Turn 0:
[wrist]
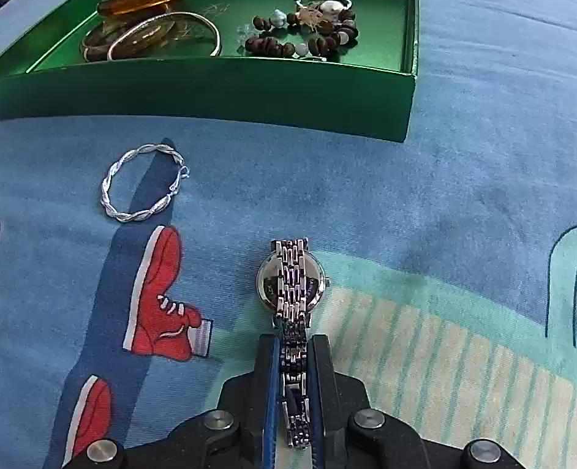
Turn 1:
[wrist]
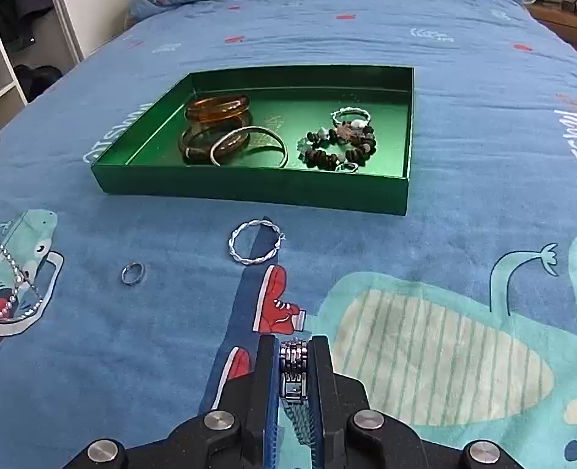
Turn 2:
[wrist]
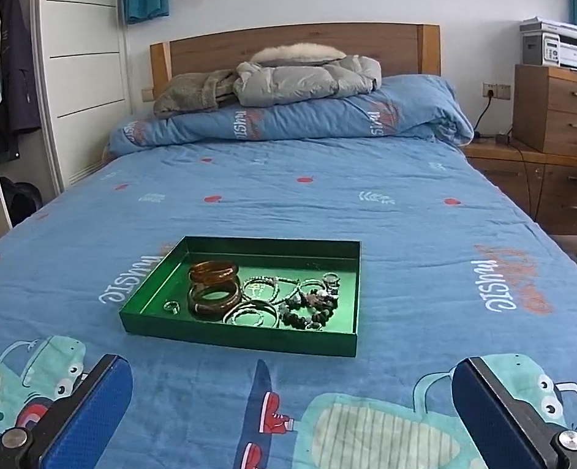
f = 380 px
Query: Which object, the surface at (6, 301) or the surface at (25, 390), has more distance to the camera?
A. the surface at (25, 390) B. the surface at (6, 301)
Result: B
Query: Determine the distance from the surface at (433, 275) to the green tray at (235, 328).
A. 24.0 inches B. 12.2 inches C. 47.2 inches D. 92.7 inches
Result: B
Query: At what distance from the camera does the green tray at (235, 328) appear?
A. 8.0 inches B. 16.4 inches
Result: B
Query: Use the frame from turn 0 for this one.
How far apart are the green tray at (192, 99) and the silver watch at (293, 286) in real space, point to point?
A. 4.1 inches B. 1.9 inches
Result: A
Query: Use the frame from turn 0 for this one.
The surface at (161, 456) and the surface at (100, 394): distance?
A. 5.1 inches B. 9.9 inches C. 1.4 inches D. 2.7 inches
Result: D
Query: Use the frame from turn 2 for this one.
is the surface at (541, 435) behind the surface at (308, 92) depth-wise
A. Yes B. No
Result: B
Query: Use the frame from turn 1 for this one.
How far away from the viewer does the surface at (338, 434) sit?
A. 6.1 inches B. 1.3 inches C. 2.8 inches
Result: C
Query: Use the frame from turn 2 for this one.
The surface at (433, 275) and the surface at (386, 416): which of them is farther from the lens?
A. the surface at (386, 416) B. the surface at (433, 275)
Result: B
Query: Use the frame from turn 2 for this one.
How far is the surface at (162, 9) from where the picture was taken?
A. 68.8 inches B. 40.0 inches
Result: A
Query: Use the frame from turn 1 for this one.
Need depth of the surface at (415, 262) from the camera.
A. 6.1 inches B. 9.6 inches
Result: B
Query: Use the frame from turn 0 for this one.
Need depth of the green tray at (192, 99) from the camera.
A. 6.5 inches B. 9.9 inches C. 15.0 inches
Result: A
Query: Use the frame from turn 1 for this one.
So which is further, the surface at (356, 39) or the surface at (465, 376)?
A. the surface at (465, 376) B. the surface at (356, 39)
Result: B
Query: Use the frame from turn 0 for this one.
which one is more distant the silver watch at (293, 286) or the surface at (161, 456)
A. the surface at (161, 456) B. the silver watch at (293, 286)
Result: B
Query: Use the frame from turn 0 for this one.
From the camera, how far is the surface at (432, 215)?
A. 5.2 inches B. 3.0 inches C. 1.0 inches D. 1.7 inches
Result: A
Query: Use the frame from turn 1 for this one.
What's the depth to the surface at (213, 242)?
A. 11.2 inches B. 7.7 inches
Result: A
